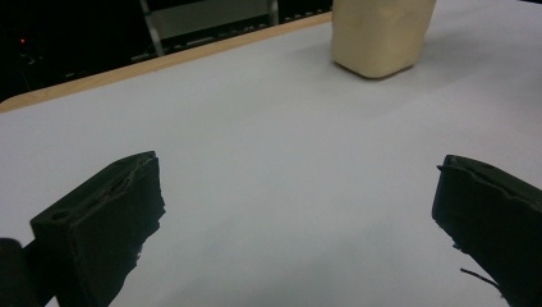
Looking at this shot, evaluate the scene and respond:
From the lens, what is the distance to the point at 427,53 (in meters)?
0.35

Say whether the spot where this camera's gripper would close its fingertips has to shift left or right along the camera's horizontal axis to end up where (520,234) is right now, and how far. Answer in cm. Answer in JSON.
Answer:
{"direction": "right", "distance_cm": 4.6}

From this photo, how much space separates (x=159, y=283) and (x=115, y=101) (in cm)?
23.4

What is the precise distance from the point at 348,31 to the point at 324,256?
239 mm

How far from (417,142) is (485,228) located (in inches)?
6.91

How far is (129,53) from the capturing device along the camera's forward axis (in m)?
1.59

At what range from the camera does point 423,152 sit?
221 mm

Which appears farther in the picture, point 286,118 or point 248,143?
point 286,118

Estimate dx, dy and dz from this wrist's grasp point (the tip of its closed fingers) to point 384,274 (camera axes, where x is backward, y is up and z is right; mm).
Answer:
(-39, -59, 53)

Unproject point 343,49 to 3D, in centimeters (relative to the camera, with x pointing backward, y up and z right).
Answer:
(-31.3, 11.9, 8.2)

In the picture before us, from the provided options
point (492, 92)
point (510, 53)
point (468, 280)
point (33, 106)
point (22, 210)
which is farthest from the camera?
point (510, 53)

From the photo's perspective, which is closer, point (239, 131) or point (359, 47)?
point (239, 131)

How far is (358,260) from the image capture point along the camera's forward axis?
160 mm

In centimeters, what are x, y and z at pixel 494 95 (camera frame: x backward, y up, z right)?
(-27.4, 5.8, 22.2)

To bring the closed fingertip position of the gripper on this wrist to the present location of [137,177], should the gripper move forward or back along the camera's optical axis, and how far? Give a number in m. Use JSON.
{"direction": "back", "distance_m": 0.036}

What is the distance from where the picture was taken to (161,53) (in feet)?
5.14

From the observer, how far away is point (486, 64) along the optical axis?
1.055 feet

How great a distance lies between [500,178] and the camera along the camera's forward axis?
0.07 meters

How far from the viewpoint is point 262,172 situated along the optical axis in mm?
217

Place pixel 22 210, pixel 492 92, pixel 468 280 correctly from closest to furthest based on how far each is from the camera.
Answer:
1. pixel 468 280
2. pixel 22 210
3. pixel 492 92

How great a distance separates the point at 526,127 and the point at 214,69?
0.33 metres

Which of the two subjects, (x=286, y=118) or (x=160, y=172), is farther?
(x=286, y=118)

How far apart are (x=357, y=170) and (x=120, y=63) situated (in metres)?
1.77

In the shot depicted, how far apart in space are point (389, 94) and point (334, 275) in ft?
0.68

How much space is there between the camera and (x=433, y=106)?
26.6 centimetres

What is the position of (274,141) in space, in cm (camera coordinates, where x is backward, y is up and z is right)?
(-24.3, 1.1, 0.3)

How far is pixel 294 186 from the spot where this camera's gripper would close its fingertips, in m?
0.09
